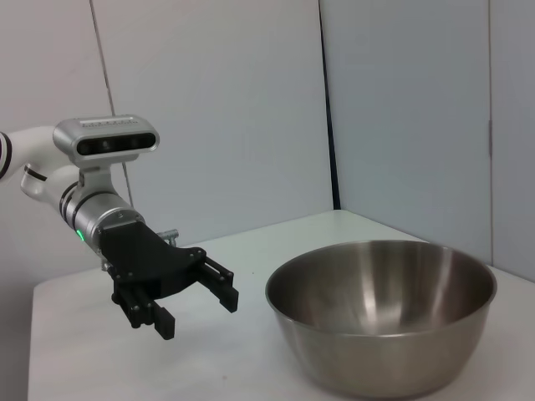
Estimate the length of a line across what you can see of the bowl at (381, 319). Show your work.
Physical size ≈ 17.7 cm
Edge pixels: (277, 319), (485, 319)
Size in the image = 485 - 277 = 208 px
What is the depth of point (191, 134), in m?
0.893
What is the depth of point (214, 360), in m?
0.554
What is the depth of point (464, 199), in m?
0.723
